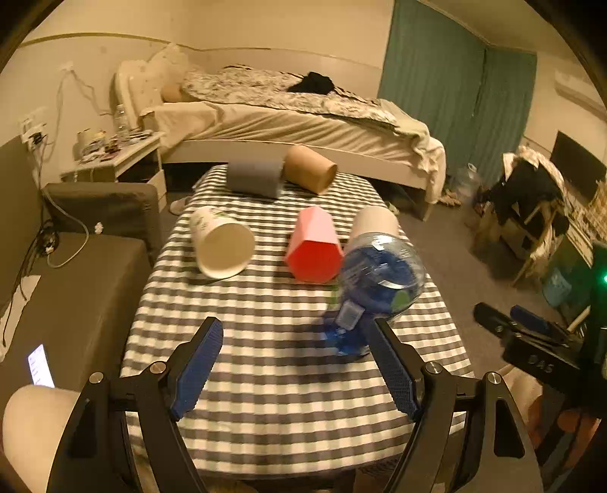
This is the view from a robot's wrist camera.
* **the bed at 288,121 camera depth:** 1107 millimetres
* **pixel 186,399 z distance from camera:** 65 millimetres
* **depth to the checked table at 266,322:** 235 millimetres
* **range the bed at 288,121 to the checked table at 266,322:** 1191 millimetres
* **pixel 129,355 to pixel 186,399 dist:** 174 millimetres
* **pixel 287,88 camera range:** 1430 millimetres
